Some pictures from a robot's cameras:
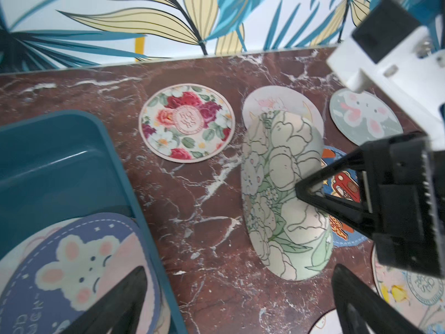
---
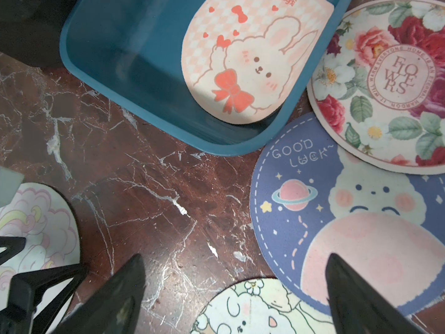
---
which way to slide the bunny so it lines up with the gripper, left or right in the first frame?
Right.
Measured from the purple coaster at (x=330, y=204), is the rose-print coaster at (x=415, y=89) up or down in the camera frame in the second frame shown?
Up.
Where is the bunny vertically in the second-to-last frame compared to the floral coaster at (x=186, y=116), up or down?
Down.
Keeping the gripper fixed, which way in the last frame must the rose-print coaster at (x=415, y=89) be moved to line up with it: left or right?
Left.
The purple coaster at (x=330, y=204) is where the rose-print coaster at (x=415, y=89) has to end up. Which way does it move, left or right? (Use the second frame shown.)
Left.
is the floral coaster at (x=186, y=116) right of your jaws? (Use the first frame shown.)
Nope.
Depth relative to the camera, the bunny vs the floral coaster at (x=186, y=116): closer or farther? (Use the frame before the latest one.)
Closer.
